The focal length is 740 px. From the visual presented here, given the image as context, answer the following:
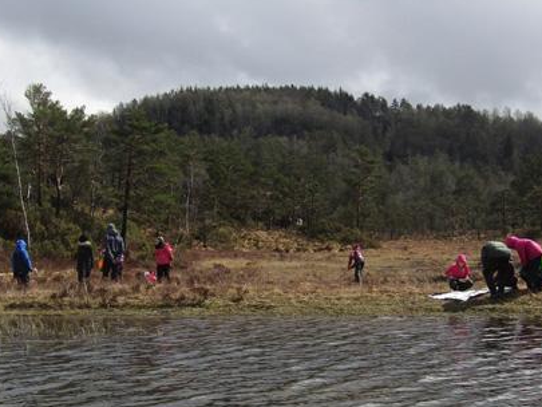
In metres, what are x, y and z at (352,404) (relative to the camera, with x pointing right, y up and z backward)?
(0.99, -2.44, -8.95)

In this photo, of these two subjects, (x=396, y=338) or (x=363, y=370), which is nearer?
(x=363, y=370)

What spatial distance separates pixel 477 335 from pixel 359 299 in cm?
577

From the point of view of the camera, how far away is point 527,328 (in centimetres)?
1478

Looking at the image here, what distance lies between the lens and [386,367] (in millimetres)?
11224

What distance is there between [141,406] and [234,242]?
210 ft

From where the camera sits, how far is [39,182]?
5636 centimetres

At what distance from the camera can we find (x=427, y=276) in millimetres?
33939

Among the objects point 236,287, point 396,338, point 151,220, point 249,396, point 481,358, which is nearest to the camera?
point 249,396

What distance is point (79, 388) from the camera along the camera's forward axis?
10.2 metres

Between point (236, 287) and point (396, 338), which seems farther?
point (236, 287)

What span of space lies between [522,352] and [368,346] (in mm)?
2646

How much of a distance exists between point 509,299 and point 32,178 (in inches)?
1903

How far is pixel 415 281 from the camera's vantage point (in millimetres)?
26104

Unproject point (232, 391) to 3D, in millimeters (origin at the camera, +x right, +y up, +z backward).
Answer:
(-515, -2500, -9849)

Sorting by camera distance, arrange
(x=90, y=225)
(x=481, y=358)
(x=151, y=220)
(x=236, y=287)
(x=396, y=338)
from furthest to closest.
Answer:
(x=151, y=220) → (x=90, y=225) → (x=236, y=287) → (x=396, y=338) → (x=481, y=358)

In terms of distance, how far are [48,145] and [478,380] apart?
51.2 m

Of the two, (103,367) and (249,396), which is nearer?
(249,396)

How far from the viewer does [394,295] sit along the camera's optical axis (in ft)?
65.7

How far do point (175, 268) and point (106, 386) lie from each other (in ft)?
115

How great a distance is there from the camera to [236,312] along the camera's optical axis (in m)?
19.0

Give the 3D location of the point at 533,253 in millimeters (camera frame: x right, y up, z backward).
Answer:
(6784, -1299, -18956)

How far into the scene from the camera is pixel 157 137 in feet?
194
